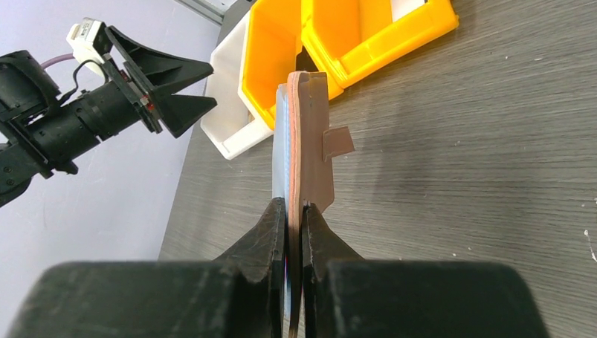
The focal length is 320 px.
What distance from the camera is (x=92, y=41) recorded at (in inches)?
15.35

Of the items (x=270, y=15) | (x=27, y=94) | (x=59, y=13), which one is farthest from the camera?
(x=59, y=13)

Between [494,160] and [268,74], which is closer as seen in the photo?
[494,160]

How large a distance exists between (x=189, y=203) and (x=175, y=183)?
18.3cm

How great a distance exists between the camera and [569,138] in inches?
7.71

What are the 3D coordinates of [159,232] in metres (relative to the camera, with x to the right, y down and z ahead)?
(-0.340, 0.156, 0.783)

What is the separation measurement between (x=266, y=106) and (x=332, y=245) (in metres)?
0.330

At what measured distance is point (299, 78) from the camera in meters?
0.115

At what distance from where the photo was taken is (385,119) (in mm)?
315

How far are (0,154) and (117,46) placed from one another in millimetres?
162

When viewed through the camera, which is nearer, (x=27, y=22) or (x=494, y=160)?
(x=494, y=160)

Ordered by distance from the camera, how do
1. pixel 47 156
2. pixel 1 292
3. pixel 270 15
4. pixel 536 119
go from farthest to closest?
pixel 1 292
pixel 270 15
pixel 47 156
pixel 536 119

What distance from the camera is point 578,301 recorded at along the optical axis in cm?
17.3

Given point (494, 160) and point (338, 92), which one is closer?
point (494, 160)

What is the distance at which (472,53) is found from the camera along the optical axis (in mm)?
261

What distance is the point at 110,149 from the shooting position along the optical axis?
28.33 inches

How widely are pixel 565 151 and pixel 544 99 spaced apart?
39 mm

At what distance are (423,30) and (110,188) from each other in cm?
71.2

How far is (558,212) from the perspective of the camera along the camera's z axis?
0.190 meters

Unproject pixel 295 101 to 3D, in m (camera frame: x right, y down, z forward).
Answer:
(-0.001, -0.023, 0.112)

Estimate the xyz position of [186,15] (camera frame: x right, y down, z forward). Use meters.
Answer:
(-0.289, -0.394, 0.829)

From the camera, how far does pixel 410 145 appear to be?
0.284m

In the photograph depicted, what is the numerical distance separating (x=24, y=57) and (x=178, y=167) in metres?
0.488
